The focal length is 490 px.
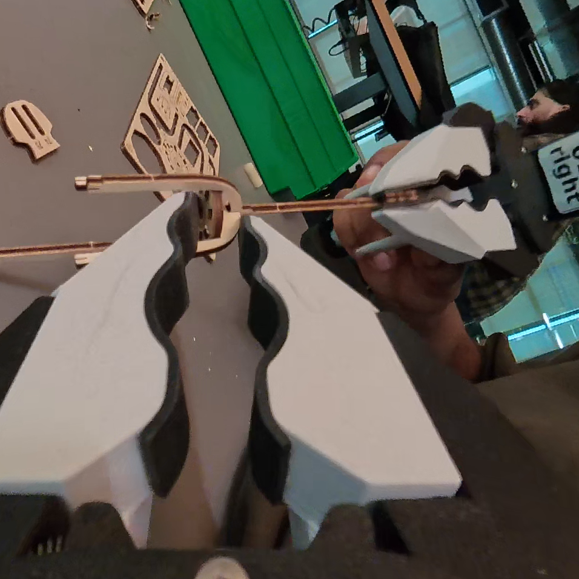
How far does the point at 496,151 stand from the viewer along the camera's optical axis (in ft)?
0.855

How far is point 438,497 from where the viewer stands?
0.068 m

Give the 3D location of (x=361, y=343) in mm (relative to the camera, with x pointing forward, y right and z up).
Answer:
(89, 12, -9)

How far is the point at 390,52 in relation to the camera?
1626 millimetres

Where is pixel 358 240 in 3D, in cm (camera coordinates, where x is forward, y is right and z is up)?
(30.0, 3.9, 3.1)

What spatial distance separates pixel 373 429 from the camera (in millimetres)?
75

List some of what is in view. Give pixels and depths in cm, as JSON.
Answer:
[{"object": "green bin", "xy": [258, 66], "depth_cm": 50.3}, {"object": "thin wooden rod", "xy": [303, 208], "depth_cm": 17.4}]

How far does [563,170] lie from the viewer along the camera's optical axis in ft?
0.935

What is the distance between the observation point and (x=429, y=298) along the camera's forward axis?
0.334m

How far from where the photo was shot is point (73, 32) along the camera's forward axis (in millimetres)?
238

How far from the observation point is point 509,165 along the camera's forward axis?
0.858 feet
